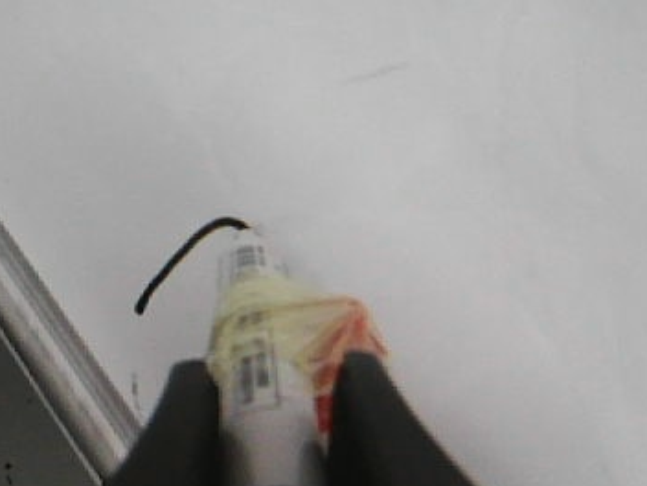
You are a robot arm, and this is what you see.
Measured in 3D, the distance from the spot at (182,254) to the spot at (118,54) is 57 mm.
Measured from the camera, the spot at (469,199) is 192 mm away.
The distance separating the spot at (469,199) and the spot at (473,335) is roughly 30 mm.
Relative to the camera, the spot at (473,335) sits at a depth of 198 mm.
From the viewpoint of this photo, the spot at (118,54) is 237 mm away.
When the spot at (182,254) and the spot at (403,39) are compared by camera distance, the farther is the spot at (182,254).
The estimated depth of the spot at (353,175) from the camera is 206 mm.
